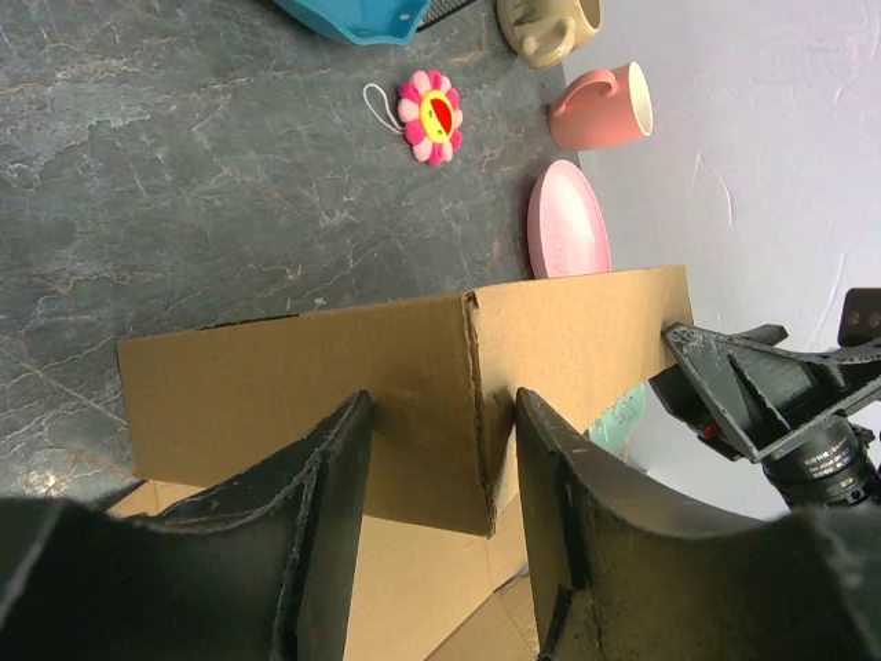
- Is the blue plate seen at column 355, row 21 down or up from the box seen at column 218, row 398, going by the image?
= up
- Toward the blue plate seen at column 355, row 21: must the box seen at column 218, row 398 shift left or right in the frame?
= right
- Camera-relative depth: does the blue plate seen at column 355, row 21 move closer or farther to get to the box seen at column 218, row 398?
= closer
